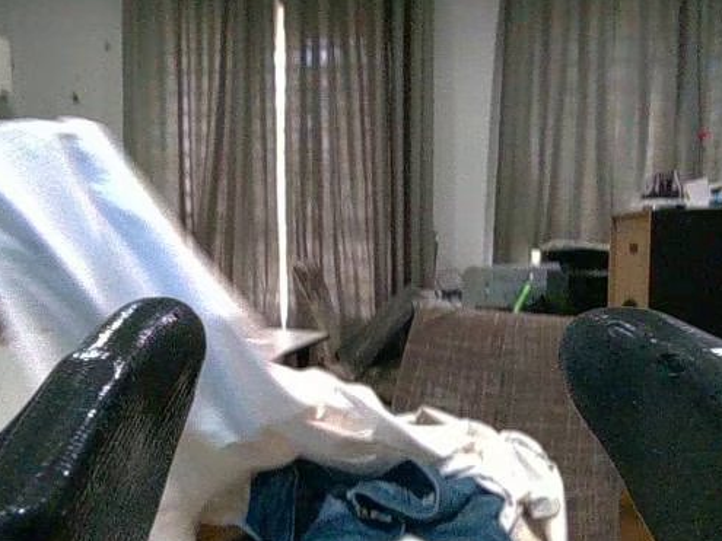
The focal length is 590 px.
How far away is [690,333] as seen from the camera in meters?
0.084

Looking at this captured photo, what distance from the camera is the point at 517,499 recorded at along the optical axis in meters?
0.670

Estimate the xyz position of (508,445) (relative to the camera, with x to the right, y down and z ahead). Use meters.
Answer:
(0.178, 0.213, 0.718)

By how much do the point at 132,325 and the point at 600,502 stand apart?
0.864 metres

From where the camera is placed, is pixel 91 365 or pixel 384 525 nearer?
pixel 91 365

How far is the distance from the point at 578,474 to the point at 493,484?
0.716 feet

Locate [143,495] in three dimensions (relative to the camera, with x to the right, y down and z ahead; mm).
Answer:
(-29, 30, 78)

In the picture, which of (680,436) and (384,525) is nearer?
(680,436)

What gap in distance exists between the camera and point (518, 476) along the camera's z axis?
0.692 m

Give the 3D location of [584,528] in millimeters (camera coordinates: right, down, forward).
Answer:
(301, 349, 800)

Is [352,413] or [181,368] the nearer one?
[181,368]

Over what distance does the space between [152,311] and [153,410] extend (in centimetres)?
1.6

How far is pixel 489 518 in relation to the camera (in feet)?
1.940

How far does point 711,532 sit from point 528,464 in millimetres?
667

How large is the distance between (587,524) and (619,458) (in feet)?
2.687

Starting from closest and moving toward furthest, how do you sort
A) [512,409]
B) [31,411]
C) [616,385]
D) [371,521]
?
[31,411], [616,385], [371,521], [512,409]

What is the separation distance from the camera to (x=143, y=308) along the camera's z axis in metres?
0.091

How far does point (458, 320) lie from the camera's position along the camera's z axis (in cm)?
102.2

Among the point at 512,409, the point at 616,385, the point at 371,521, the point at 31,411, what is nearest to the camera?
the point at 31,411

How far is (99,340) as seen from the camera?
0.261ft

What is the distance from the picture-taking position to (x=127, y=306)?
0.092 metres

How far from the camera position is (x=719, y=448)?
70mm
